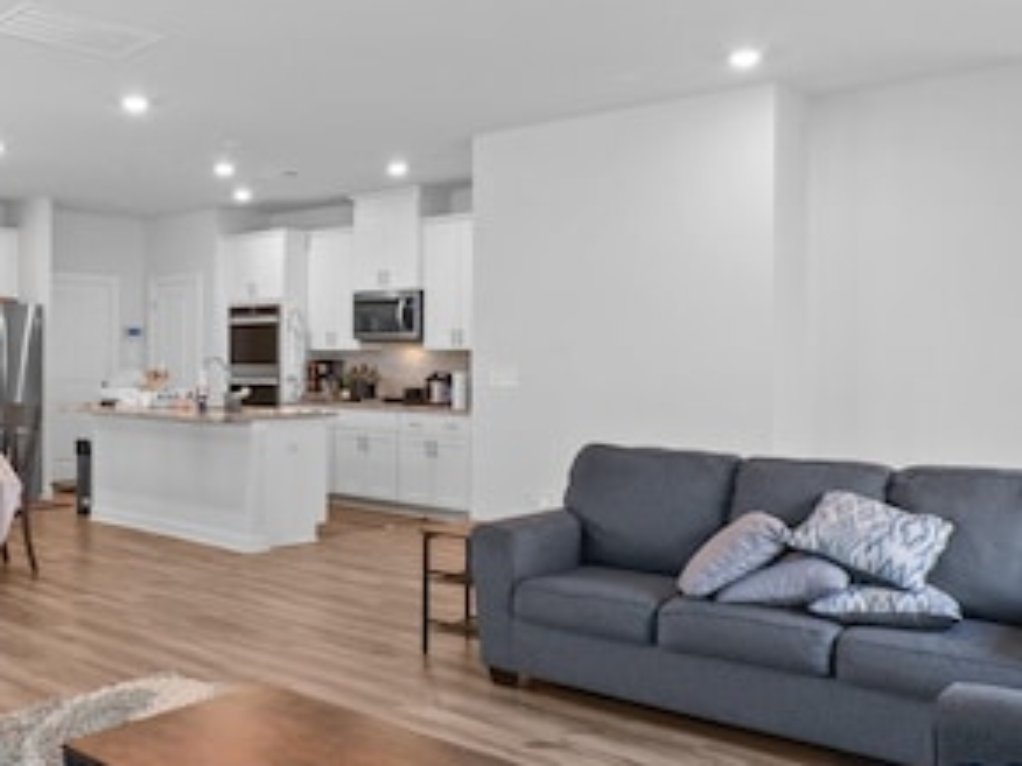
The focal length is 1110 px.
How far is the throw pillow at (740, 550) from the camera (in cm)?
371.5
